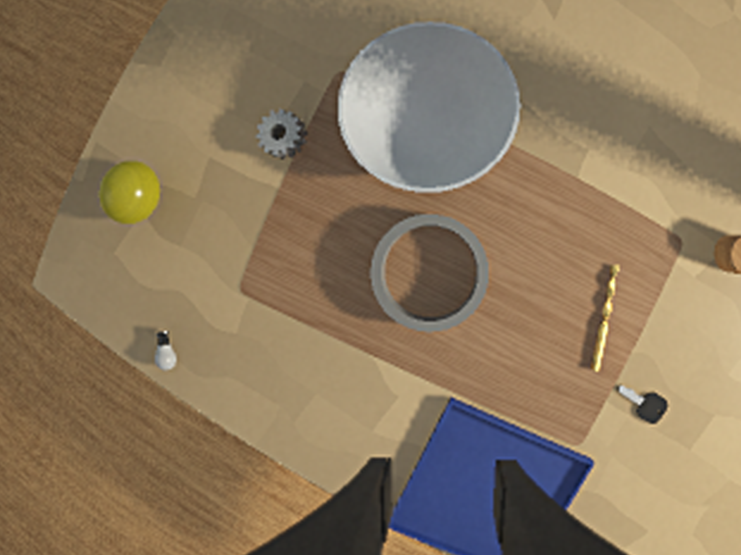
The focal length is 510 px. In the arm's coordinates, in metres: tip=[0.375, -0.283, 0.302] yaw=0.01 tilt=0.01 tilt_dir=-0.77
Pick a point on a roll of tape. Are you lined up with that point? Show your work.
Roll of tape: at (430, 320)
Spot straight below the gripper: (442, 325)
Offset right in the picture ~ -0.010 m
Offset up in the picture ~ 0.003 m
Picture right, in the arm's axes = (cos(yaw), sin(yaw)) = (cos(0.01), sin(0.01)) = (1.000, 0.010)
Picture up, in the arm's axes = (-sin(yaw), cos(yaw)) = (-0.010, 1.000)
Move = offset right * picture right + offset up * picture up = -0.010 * (1.000, 0.010) + 0.003 * (-0.010, 1.000) = (-0.010, 0.003) m
Goal = tip + move = (0.375, -0.283) + (-0.010, 0.003) = (0.365, -0.280) m
Distance to move = sqrt((-0.010)**2 + 0.003**2) = 0.010 m
Lined up (within 0.02 m)? 0.010 < 0.02, so yes
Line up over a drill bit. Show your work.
Drill bit: at (603, 325)
Spot straight below the gripper: (442, 325)
Offset right in the picture ~ 0.138 m
Offset up in the picture ~ 0.000 m
Picture right, in the arm's axes = (cos(yaw), sin(yaw)) = (cos(0.01), sin(0.01)) = (1.000, 0.010)
Picture up, in the arm's axes = (-sin(yaw), cos(yaw)) = (-0.010, 1.000)
Move = offset right * picture right + offset up * picture up = 0.138 * (1.000, 0.010) + 0.000 * (-0.010, 1.000) = (0.138, 0.001) m
Goal = tip + move = (0.375, -0.283) + (0.138, 0.001) = (0.513, -0.282) m
Distance to move = sqrt(0.138**2 + 0.001**2) = 0.138 m
Lined up before moving (within 0.02 m)? 0.138 >= 0.02, so no
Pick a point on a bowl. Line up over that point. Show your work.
Bowl: at (430, 105)
Spot straight below the gripper: (442, 325)
Offset right in the picture ~ -0.012 m
Offset up in the picture ~ 0.180 m
Picture right, in the arm's axes = (cos(yaw), sin(yaw)) = (cos(0.01), sin(0.01)) = (1.000, 0.010)
Picture up, in the arm's axes = (-sin(yaw), cos(yaw)) = (-0.010, 1.000)
Move = offset right * picture right + offset up * picture up = -0.012 * (1.000, 0.010) + 0.180 * (-0.010, 1.000) = (-0.014, 0.180) m
Goal = tip + move = (0.375, -0.283) + (-0.014, 0.180) = (0.361, -0.103) m
Distance to move = sqrt((-0.014)**2 + 0.180**2) = 0.181 m
Lined up before moving (within 0.02 m)? 0.181 >= 0.02, so no
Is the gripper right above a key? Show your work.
Key: at (646, 406)
Spot straight below the gripper: (442, 325)
Offset right in the picture ~ 0.187 m
Offset up in the picture ~ -0.076 m
Picture right, in the arm's axes = (cos(yaw), sin(yaw)) = (cos(0.01), sin(0.01)) = (1.000, 0.010)
Picture up, in the arm's axes = (-sin(yaw), cos(yaw)) = (-0.010, 1.000)
Move = offset right * picture right + offset up * picture up = 0.187 * (1.000, 0.010) + (-0.076) * (-0.010, 1.000) = (0.188, -0.074) m
Goal = tip + move = (0.375, -0.283) + (0.188, -0.074) = (0.563, -0.357) m
Distance to move = sqrt(0.188**2 + (-0.074)**2) = 0.202 m
Lined up (within 0.02 m)? 0.202 >= 0.02, so no
